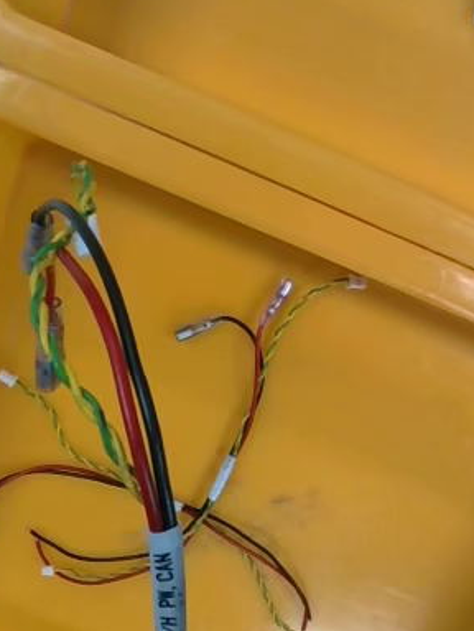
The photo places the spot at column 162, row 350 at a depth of 28.4 centimetres.
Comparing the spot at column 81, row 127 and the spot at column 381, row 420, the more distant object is the spot at column 381, row 420.
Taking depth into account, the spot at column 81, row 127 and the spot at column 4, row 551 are 21.3 centimetres apart.
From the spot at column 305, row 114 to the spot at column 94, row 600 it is 24.7 centimetres.
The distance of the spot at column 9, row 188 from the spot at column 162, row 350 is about 9.3 centimetres.
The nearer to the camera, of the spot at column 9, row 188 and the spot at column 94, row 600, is the spot at column 9, row 188.
